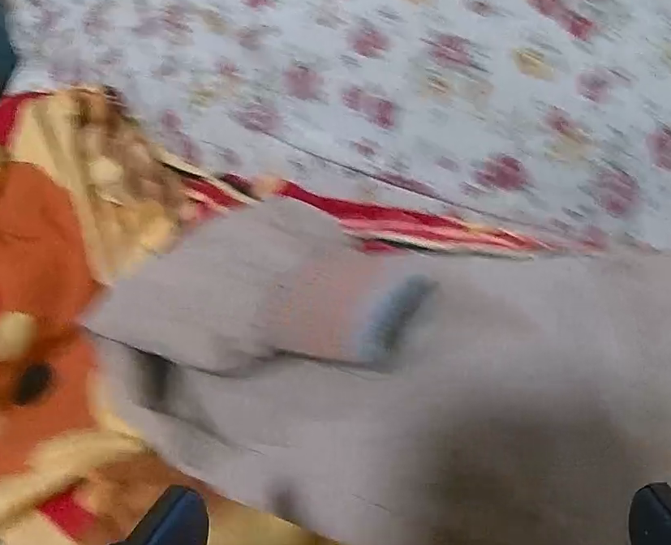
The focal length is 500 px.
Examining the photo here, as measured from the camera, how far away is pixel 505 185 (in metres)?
0.314

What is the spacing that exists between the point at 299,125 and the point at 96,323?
20.8cm

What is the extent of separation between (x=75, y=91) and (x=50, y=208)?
149 mm

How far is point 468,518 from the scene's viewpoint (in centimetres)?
12.9

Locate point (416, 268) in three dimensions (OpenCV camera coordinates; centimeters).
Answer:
(3.6, -0.2, 22.3)

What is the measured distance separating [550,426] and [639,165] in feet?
0.715

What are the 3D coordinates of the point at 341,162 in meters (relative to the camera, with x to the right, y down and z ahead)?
(0.003, -0.079, 0.356)

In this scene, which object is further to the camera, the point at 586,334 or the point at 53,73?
the point at 53,73

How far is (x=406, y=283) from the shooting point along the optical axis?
0.693 feet

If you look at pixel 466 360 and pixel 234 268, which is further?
pixel 234 268

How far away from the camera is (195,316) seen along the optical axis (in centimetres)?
21.7

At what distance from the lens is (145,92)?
0.416 m

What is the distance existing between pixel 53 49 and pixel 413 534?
63.0 centimetres

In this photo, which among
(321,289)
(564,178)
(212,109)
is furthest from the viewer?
(212,109)

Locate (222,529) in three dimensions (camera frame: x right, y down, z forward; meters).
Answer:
(-0.045, 0.092, 0.164)

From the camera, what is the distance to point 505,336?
0.182 m

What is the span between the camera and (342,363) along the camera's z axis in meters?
0.201

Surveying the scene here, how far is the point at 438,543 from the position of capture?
0.426 ft

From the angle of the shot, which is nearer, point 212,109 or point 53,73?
point 212,109

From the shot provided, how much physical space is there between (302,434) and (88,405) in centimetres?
14.7

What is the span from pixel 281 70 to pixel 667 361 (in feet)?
1.070

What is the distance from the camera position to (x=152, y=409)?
0.633 feet

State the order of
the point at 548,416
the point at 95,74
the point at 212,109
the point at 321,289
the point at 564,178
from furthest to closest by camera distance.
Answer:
the point at 95,74 > the point at 212,109 > the point at 564,178 > the point at 321,289 > the point at 548,416
